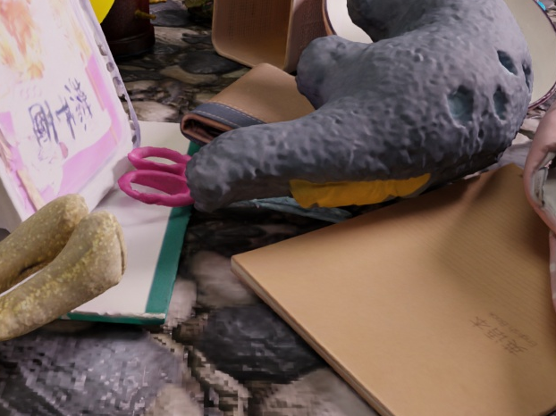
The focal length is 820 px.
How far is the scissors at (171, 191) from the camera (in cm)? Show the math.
Opposite edges: (118, 182), (351, 214)
True size across the line of sight ≈ 13.0 cm
Size in the image = √((351 − 118)² + (214 − 182)²) = 235 px
Depth = focal length × true size / size in the image = 820 × 13.0 / 235 = 45.4 cm
